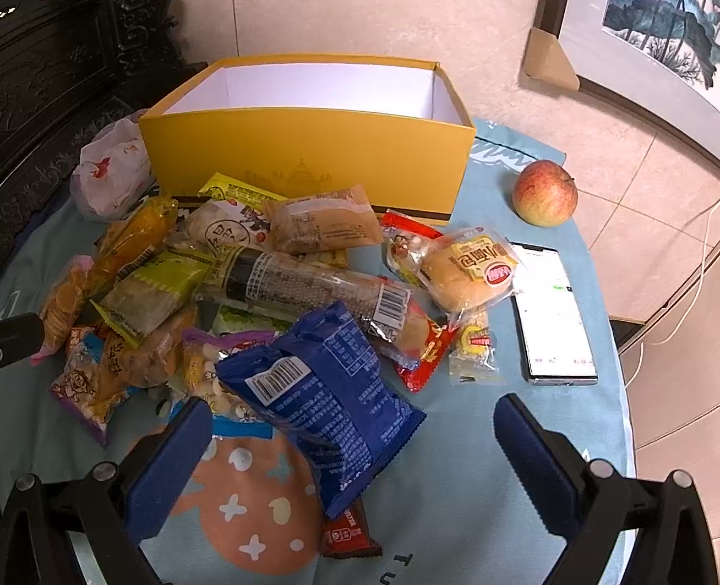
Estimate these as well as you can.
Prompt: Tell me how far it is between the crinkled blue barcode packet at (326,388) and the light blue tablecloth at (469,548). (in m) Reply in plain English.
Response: I'd say 0.149 metres.

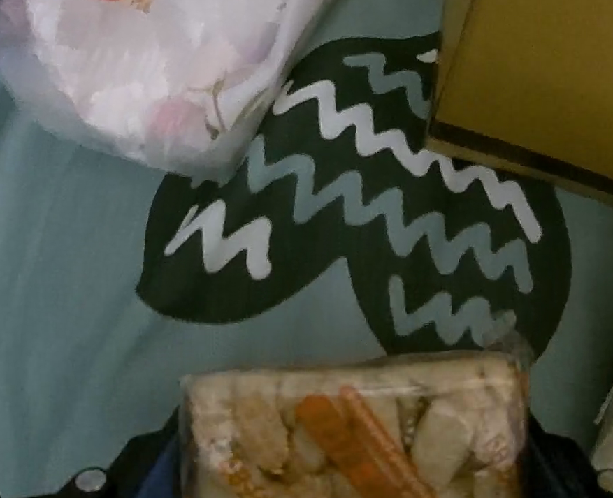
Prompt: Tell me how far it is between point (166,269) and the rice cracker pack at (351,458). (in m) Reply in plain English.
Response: I'd say 0.079 metres.

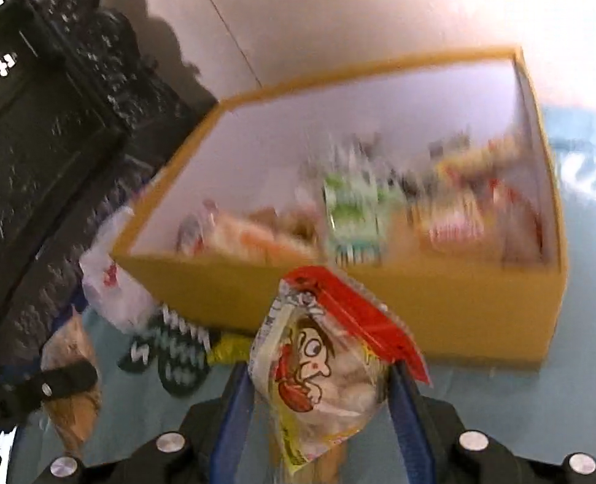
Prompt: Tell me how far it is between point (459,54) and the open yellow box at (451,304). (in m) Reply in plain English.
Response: I'd say 0.223 metres.

